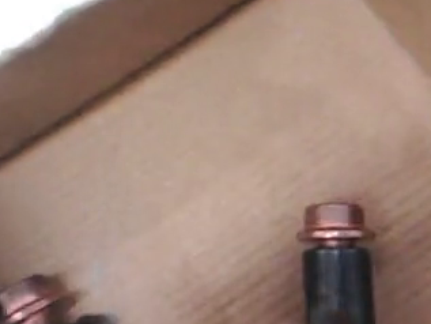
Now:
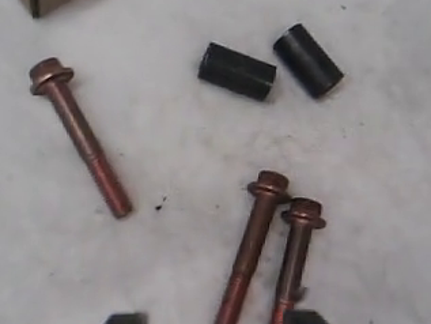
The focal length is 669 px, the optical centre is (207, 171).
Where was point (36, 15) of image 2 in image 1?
out of view
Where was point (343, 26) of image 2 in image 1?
out of view
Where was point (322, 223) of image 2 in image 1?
out of view
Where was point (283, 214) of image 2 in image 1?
out of view
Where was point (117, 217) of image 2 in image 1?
out of view
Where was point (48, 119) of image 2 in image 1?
out of view
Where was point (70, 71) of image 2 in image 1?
out of view
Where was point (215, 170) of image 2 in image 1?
out of view
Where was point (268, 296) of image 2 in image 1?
out of view
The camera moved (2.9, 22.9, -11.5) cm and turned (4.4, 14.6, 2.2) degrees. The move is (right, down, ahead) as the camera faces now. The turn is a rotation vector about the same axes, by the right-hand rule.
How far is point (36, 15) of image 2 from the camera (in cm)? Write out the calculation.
In image 1: out of view, so can't triangulate
Estimated depth ≈ 30.1 cm
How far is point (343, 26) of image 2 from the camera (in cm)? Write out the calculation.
In image 1: out of view, so can't triangulate
Estimated depth ≈ 34.8 cm
